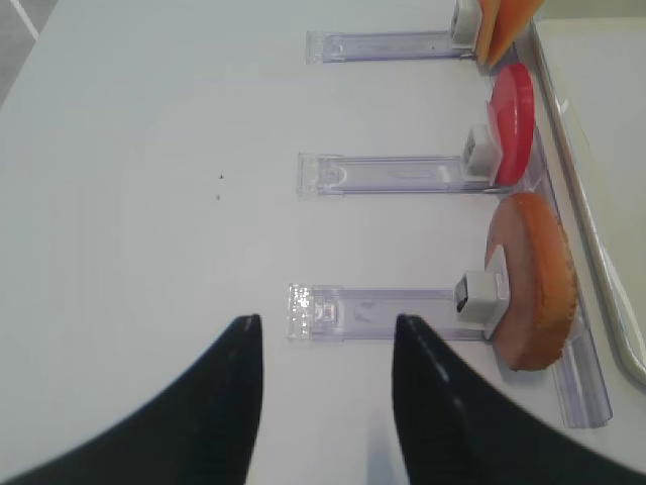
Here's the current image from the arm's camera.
> What distance separates pixel (563, 312) from the camera?
22.9 cm
> Is pixel (258, 106) less than 96 cm out from the lens? True or false?
true
> When you look at this photo, can you tell me which of the two, pixel (380, 123) or pixel (78, 294), is positioned farther away from the camera that took it?
pixel (380, 123)
> depth from camera for pixel (424, 342)
10.1 cm
> Distance of pixel (380, 468) from the lens?
27.2 cm
> How far off is pixel (6, 197) from whoever took this picture?
40.5 cm
> Please compute the straight-line distance between pixel (380, 468) and pixel (563, 312).
13.0 cm
